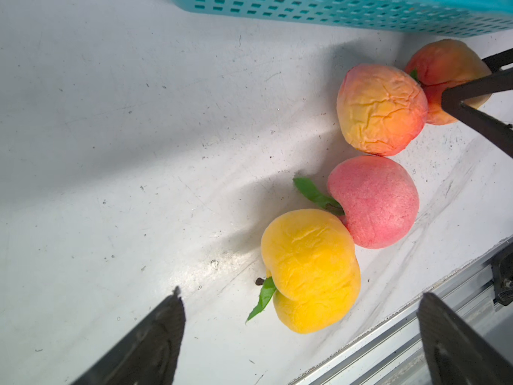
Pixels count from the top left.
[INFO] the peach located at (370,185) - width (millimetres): 57
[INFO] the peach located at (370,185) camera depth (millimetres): 182
